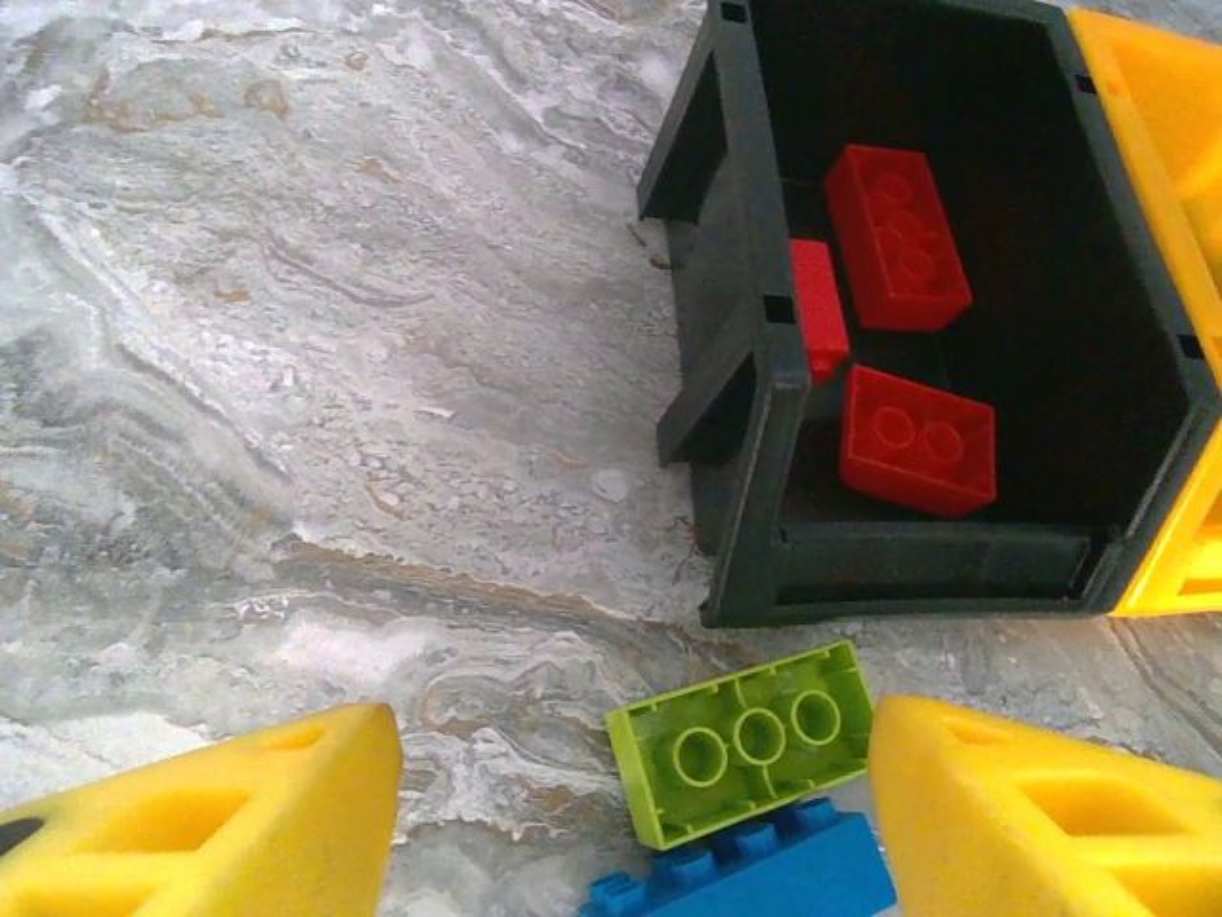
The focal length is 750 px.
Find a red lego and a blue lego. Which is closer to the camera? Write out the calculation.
Red lego: pixel (888, 218), depth ≈ 25.6 cm
Blue lego: pixel (808, 860), depth ≈ 16.2 cm
Depths: 16.2 < 25.6
Closer to the camera: blue lego
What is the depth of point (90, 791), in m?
0.068
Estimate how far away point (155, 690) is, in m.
0.171
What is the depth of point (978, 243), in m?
0.248
